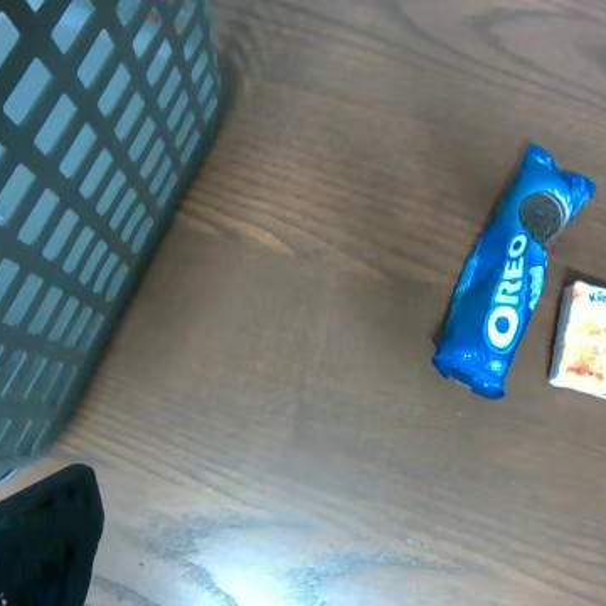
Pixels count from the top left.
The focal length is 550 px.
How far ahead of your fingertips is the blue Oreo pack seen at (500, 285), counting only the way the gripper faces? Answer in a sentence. The approach depth from the fingertips to the blue Oreo pack seen at (500, 285) is about 0.282 m.
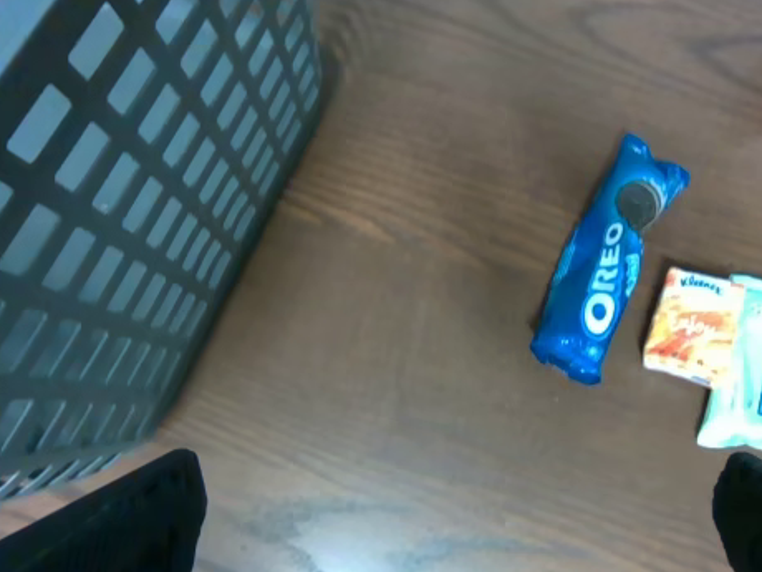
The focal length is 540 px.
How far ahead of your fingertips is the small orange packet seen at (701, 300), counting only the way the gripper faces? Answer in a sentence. The approach depth from the fingertips to the small orange packet seen at (701, 300) is about 0.259 m.
